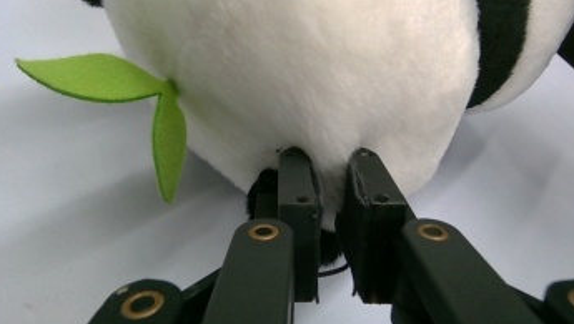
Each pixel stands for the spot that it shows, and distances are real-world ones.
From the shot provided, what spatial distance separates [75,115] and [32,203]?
40 mm

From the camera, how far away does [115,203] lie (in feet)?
0.450

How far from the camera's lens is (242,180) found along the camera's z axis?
12.0cm

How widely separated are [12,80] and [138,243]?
0.084 metres

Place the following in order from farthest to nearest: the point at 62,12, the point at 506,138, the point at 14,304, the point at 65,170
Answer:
the point at 506,138
the point at 62,12
the point at 65,170
the point at 14,304

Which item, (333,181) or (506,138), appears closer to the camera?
(333,181)

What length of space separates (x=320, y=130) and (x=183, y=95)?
40 mm

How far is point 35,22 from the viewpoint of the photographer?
16.3cm

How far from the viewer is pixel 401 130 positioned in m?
0.099

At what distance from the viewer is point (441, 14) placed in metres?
0.105

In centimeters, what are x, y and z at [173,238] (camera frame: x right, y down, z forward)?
(-4.3, 2.9, 14.0)

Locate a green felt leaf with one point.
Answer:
[128,98]

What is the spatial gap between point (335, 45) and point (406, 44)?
2.3 cm

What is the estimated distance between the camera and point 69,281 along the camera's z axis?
119 millimetres

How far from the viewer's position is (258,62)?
9.9 centimetres

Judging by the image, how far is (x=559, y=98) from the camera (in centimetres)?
36.1

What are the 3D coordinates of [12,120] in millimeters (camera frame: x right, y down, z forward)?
(-104, -16, 137)

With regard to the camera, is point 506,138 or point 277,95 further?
point 506,138
